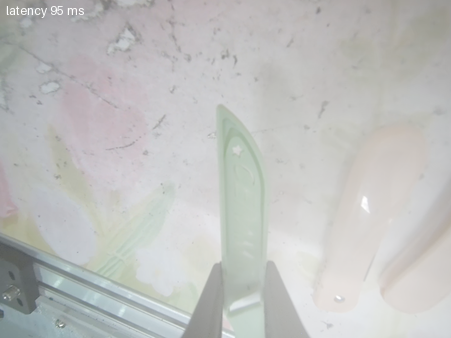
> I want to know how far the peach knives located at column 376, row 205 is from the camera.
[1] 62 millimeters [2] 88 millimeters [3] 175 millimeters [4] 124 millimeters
[2] 88 millimeters
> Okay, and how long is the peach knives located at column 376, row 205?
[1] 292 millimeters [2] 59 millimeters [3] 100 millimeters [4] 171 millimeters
[3] 100 millimeters
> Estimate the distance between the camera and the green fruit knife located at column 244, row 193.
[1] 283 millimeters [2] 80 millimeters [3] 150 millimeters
[2] 80 millimeters
